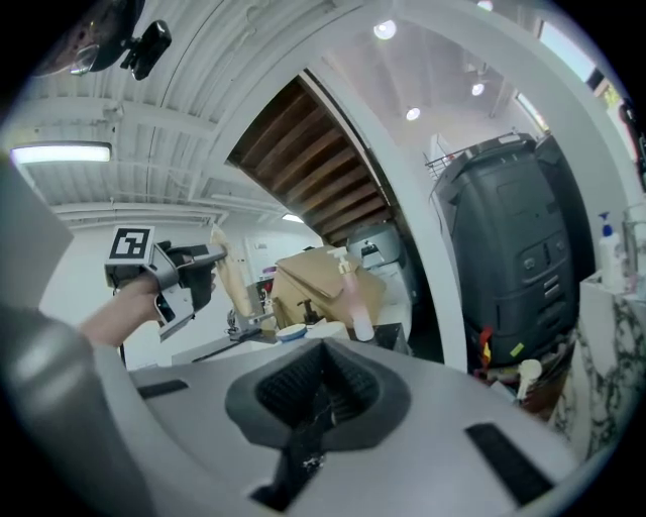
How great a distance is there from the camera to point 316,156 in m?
1.550

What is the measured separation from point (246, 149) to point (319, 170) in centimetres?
92.2

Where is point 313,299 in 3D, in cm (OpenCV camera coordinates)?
(-4.1, 14.2, 54.0)

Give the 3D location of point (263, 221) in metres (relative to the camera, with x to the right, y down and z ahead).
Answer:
(-1.361, -0.866, 3.222)

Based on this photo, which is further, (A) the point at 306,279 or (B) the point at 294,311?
(B) the point at 294,311

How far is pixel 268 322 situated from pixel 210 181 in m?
2.144

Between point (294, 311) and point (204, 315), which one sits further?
point (204, 315)

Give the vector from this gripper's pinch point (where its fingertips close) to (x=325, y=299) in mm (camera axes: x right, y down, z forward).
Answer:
(10, 88, 431)

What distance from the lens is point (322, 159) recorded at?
162.4 cm

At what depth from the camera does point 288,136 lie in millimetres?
1394

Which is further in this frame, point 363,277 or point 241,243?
point 241,243

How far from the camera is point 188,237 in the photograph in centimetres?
195.3

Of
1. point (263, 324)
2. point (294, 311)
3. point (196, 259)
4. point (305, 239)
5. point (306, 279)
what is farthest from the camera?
point (305, 239)

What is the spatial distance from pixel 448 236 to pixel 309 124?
1.611 meters

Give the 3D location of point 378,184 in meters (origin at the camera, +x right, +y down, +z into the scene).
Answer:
(0.684, -0.975, 1.776)

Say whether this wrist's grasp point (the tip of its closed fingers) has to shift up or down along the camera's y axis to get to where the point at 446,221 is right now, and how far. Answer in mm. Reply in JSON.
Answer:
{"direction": "up", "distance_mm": 257}

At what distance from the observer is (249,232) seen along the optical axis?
292.5 centimetres

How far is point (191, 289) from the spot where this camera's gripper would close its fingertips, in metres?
0.211

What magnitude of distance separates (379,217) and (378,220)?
1.97 inches

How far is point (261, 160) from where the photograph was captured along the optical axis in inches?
64.61

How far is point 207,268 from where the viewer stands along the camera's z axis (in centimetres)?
21.7

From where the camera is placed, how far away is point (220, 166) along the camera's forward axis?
142.1 centimetres

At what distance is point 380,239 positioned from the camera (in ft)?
4.434

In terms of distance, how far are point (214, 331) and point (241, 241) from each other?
5.506 feet

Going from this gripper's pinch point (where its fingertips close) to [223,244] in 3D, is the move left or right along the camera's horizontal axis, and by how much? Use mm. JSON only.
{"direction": "left", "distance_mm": 176}

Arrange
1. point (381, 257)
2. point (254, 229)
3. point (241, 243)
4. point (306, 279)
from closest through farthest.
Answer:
point (306, 279) → point (381, 257) → point (241, 243) → point (254, 229)

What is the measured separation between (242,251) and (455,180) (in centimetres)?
308.2
